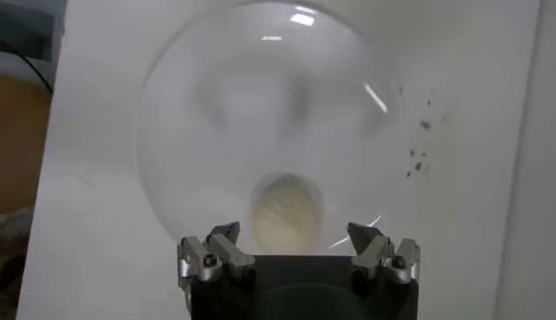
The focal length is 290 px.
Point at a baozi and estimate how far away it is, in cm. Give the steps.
Location: (287, 211)
Edges: (252, 213), (321, 213)
Apparent size = 321 - 252 = 69 px
True size ~ 8.5 cm
Depth = focal length * true size / apparent size = 290 * 8.5 / 69 = 35.7 cm
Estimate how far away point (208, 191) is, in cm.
32.6
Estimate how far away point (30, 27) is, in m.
0.740
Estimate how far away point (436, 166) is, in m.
0.385
